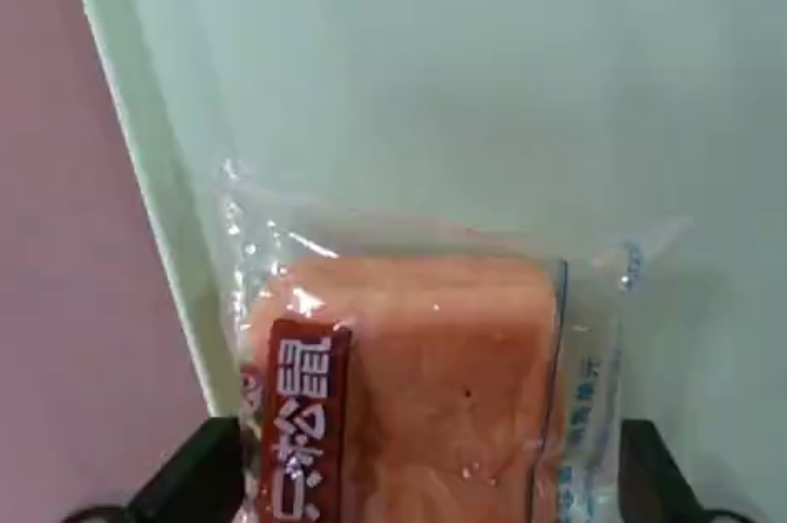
**How do I get my jaws over to the bread pack at (416, 427)? Need all three directions. [centimeters]**
0.3 cm left; 0.6 cm up; 1.1 cm back.

